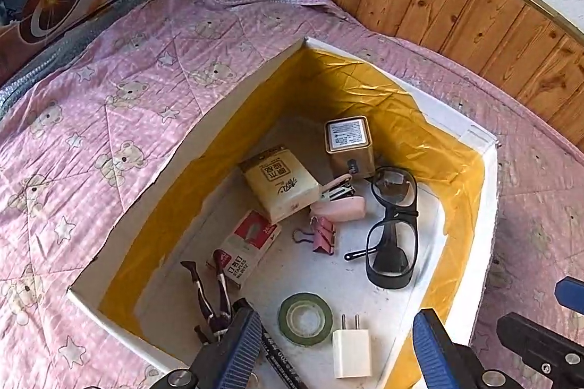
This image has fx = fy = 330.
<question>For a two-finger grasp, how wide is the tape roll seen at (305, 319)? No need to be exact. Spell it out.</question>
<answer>Forty-eight millimetres.</answer>
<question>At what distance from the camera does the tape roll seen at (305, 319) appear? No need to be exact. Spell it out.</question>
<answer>Two hundred eighty-four millimetres.</answer>
